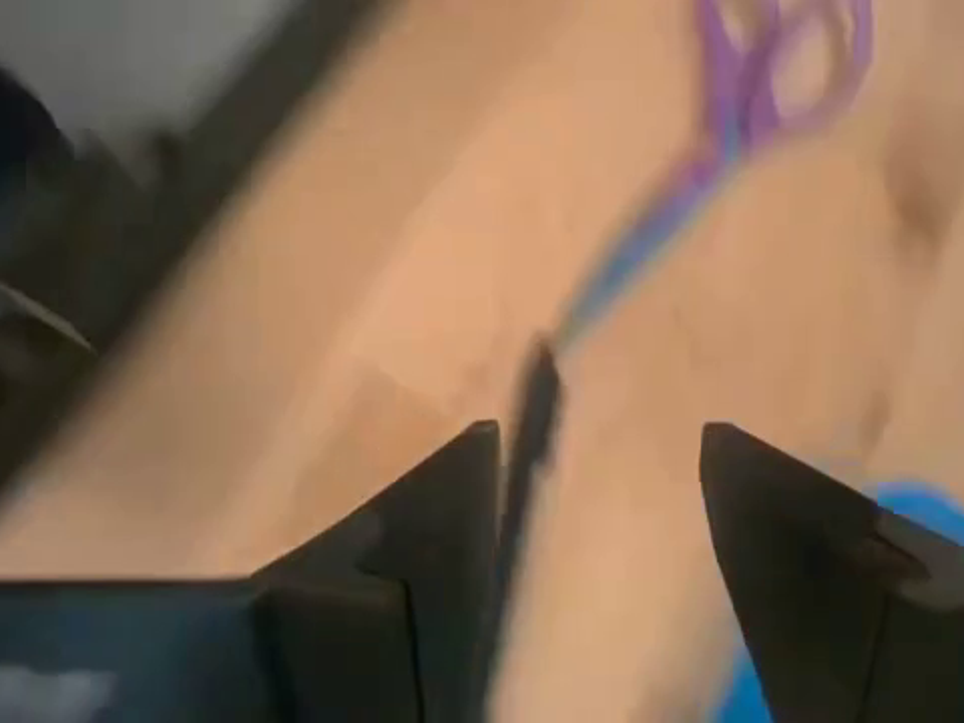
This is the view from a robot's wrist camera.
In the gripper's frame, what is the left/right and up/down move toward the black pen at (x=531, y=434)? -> It's 1.1 centimeters left and 4.0 centimeters down.
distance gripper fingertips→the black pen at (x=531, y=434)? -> Approximately 10.2 centimeters.
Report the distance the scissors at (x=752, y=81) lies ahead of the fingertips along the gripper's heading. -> Around 18.6 centimeters to go.
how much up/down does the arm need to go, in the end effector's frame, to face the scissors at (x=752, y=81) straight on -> Moving 6.9 centimeters up aligns it.
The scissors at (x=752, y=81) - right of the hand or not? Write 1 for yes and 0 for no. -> 1
